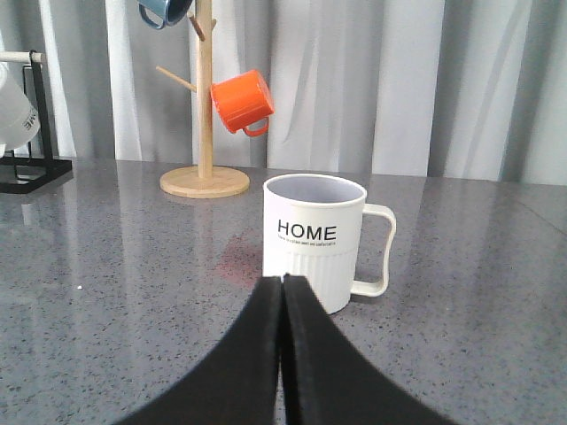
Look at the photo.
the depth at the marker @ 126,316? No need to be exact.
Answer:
No marker in view, so I can't say.
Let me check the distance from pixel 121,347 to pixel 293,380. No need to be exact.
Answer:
I get 260 millimeters.
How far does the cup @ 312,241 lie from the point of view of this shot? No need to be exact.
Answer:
I'd estimate 323 millimeters.
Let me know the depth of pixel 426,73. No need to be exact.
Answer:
Around 689 millimeters.
